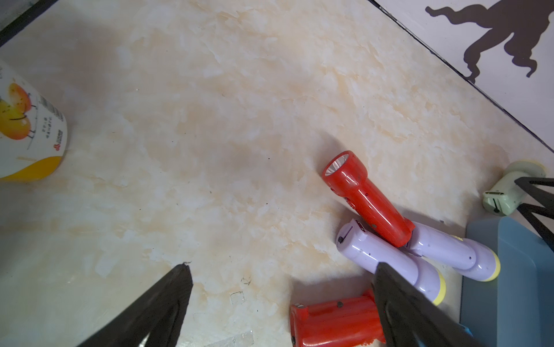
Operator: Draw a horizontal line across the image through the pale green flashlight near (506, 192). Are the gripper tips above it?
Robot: no
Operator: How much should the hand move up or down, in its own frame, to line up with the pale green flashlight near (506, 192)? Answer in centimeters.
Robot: down: 8.1cm
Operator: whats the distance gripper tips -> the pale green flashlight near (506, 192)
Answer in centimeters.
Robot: 41.1cm
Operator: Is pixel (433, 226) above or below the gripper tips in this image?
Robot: above
